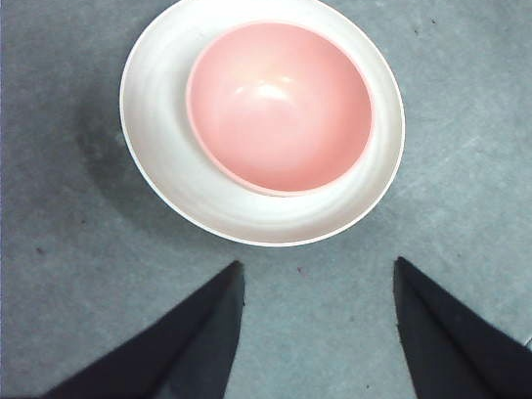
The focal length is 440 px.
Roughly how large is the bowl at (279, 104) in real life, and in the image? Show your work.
Physical size ≈ 12.4 cm
Edges: (226, 31), (332, 181)
Apparent size = √((332 − 226)² + (181 − 31)²) = 184 px
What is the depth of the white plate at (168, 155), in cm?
30.9
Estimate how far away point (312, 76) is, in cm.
33.5
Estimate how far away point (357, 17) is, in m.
0.395
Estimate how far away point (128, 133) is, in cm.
26.8
